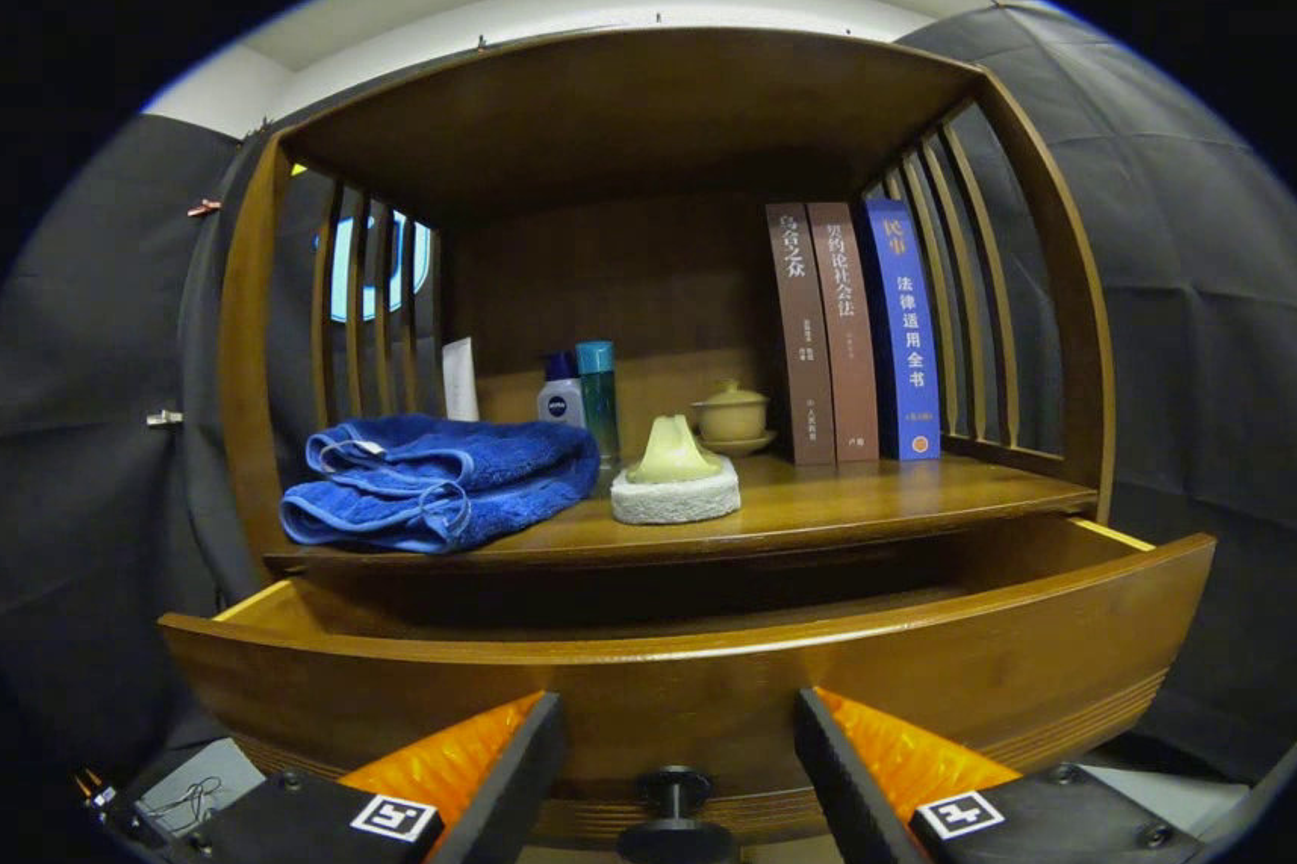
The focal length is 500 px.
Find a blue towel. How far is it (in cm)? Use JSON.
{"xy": [486, 477], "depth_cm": 25.5}
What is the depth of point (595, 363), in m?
0.452
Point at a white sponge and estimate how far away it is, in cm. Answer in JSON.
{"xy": [648, 503], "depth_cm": 25.4}
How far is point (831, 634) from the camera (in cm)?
13.2
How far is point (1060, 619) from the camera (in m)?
0.132
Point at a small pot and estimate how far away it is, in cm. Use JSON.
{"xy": [728, 409], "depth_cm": 45.0}
